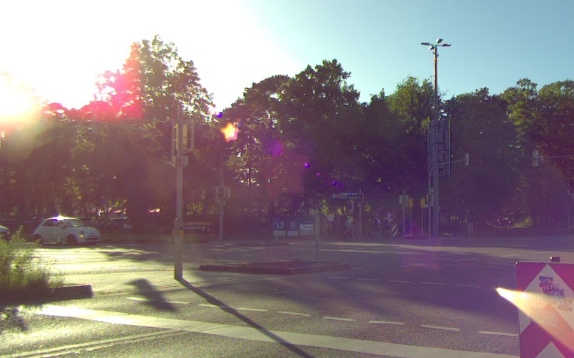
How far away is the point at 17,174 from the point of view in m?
78.0

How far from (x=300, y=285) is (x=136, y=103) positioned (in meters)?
49.9

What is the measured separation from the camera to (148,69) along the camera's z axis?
49.6 m

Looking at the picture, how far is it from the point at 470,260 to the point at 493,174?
49448mm

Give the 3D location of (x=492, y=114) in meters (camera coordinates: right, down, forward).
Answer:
(23.92, -7.30, 60.57)

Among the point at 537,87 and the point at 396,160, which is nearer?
the point at 396,160

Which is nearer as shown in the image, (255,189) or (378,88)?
(255,189)

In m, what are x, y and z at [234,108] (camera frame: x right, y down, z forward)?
(-6.00, -8.13, 67.03)

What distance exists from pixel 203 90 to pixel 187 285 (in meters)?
47.5

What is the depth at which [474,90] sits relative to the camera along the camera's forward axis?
65.0m

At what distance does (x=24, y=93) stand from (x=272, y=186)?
43327 mm

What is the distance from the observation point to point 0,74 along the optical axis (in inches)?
3004

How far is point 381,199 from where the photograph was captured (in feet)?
174

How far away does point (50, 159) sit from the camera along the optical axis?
7312 centimetres

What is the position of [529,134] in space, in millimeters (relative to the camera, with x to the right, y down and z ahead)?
(32351, -5840, 68529)

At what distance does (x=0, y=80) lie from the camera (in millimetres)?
75814

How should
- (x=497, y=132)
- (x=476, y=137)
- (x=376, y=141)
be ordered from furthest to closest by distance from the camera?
(x=497, y=132) → (x=476, y=137) → (x=376, y=141)

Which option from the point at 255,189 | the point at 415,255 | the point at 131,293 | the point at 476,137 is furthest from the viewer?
the point at 476,137

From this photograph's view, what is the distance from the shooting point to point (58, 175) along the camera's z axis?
74441 mm

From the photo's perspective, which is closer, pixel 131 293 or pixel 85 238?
pixel 131 293

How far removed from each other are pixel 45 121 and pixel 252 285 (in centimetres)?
7087

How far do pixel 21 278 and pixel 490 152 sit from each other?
57839 mm

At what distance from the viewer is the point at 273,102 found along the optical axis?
198ft
